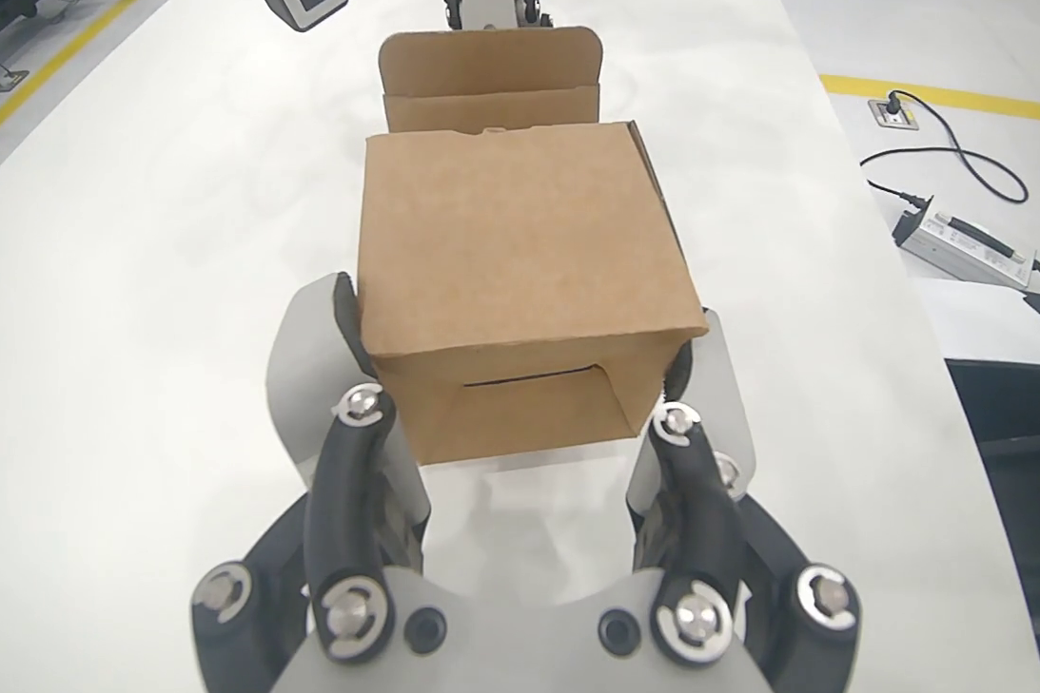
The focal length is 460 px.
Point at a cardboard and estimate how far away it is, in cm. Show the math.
Position in the image: (531, 301)
Edges: (361, 304), (685, 265)
Apparent size = √((685 - 361)² + (304 - 265)²) = 326 px
Real size ≈ 7.6 cm
Distance = focal length · real size / apparent size = 460 · 7.6 / 326 = 10.7 cm
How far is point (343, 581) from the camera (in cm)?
6.2
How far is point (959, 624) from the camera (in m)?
0.162
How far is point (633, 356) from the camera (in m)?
0.109
